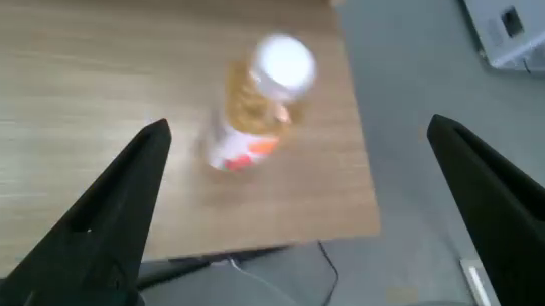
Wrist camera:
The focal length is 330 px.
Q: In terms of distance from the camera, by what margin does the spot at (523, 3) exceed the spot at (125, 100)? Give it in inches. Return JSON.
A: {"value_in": 51.1}
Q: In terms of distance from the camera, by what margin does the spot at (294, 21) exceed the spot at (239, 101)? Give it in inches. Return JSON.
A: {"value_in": 9.4}
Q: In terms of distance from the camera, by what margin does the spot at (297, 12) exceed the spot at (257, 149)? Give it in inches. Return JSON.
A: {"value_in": 7.8}
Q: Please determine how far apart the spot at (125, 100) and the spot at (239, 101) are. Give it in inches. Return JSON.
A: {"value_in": 7.2}
